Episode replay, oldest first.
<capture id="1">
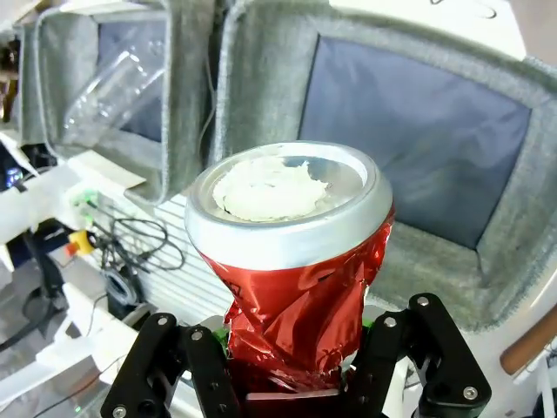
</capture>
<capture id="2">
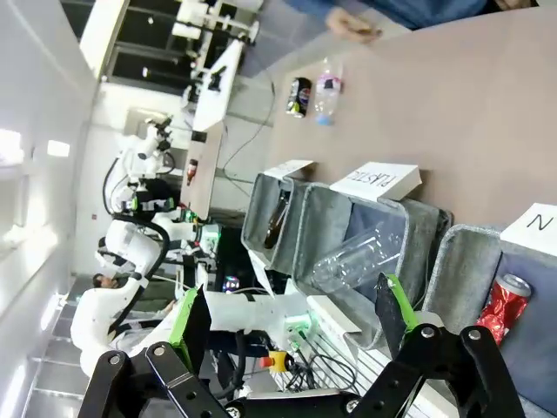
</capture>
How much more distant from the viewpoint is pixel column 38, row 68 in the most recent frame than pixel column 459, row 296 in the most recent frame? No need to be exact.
Roughly 1883 mm.
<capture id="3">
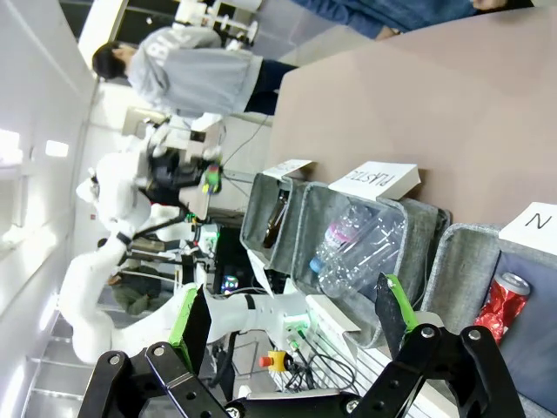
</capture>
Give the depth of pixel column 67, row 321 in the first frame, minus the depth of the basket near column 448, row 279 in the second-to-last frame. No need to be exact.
651 mm.
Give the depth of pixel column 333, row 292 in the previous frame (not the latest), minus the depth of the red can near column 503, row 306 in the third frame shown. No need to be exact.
332 mm.
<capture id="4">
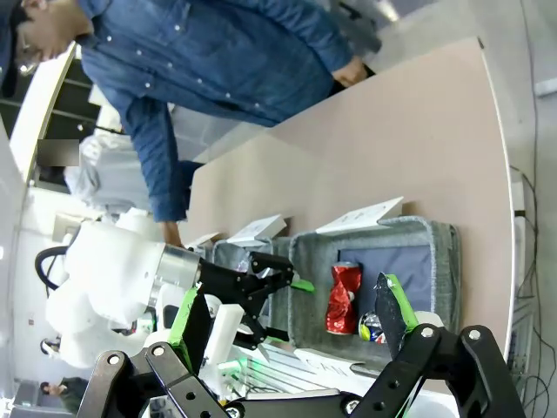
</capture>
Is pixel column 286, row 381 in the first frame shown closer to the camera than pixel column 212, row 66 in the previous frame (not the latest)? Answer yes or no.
Yes.
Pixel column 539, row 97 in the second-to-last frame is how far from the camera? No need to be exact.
Roughly 295 mm.
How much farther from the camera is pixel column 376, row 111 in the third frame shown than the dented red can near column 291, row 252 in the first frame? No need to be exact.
522 mm.
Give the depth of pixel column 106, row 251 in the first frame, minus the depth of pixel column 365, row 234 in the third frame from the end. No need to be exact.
217 mm.
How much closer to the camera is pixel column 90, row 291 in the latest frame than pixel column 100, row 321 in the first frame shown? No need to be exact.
483 mm.
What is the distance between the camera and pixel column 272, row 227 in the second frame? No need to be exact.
Roughly 891 mm.
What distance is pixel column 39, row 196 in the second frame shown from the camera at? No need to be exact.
Roughly 2985 mm.
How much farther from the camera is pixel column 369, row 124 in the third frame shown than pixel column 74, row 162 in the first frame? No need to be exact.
249 mm.
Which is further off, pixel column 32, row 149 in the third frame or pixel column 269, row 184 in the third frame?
Pixel column 32, row 149 in the third frame.
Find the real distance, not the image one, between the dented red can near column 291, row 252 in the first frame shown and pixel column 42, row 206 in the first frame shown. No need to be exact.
Roughly 789 mm.
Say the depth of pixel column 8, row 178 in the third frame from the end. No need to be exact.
Roughly 2148 mm.
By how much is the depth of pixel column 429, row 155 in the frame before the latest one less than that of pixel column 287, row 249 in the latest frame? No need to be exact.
186 mm.
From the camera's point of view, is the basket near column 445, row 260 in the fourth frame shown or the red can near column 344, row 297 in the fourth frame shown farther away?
The red can.
